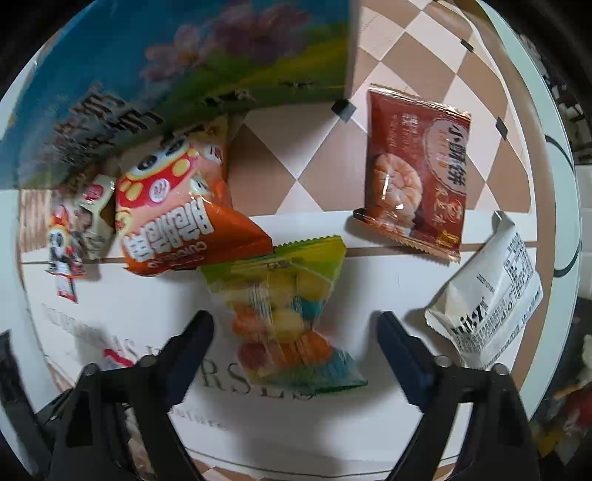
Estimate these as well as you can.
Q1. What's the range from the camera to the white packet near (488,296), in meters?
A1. Roughly 0.098 m.

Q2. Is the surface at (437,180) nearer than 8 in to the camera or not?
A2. Yes

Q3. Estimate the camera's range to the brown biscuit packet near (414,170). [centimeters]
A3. Roughly 10.9 cm from the viewpoint.

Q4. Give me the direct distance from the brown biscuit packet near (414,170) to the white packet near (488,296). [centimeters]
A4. Looks like 8.8 cm.

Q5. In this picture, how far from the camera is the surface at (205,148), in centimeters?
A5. Close to 11.1 cm.

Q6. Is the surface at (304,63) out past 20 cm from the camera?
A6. No

